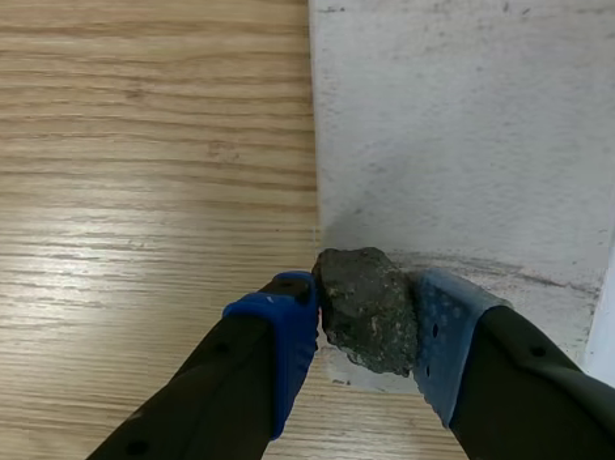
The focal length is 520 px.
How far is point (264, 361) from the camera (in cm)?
10.5
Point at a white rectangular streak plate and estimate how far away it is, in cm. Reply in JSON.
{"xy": [482, 99], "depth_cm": 9.0}
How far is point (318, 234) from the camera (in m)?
0.12
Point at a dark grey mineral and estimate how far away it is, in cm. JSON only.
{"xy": [369, 320], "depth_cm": 12.1}
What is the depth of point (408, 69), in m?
0.09
